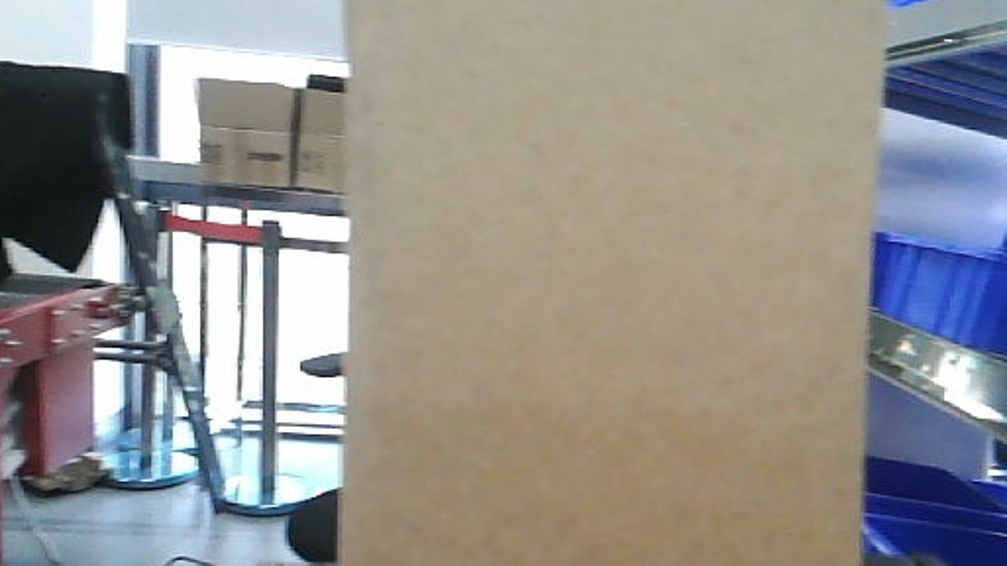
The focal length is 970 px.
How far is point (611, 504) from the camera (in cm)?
8.6
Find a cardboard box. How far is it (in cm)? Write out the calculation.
Location: (613, 411)
Opposite edges: (349, 386), (865, 391)
Span in the image = sqrt((865 - 349)^2 + (391 - 386)^2) = 516 px
True span ≈ 4.7 cm
Depth = focal length * true span / span in the image = 970 * 4.7 / 516 = 8.8 cm
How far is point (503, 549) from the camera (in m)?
0.085
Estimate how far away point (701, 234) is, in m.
0.085
